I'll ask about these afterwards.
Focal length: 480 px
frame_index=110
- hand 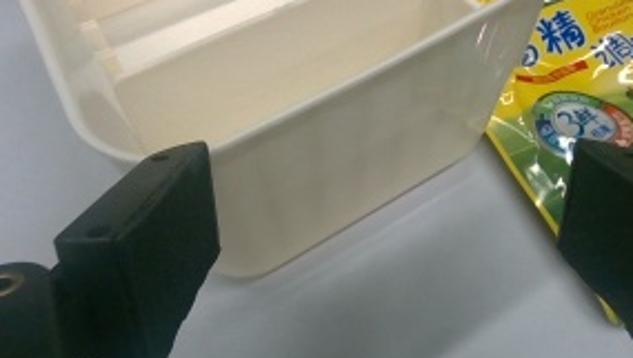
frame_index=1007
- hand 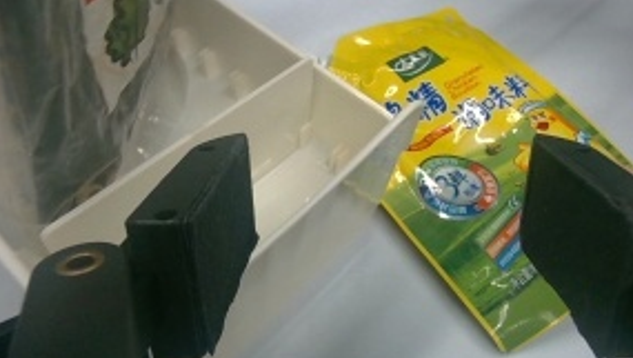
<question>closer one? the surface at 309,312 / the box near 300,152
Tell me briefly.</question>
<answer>The surface at 309,312 is closest.</answer>
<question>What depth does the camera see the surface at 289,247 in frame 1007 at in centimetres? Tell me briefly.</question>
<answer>I'd say 14.6 centimeters.</answer>
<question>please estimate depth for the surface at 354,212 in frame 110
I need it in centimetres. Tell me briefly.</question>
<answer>Estimated at 17.6 centimeters.</answer>
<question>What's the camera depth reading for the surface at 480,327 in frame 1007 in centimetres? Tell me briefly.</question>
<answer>It's 20.8 centimeters away.</answer>
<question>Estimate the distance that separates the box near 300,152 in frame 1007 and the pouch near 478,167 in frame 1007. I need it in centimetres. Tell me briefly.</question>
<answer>Estimated: 9.3 centimeters.</answer>
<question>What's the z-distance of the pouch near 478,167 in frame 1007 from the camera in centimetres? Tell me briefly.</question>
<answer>Estimated at 24.4 centimeters.</answer>
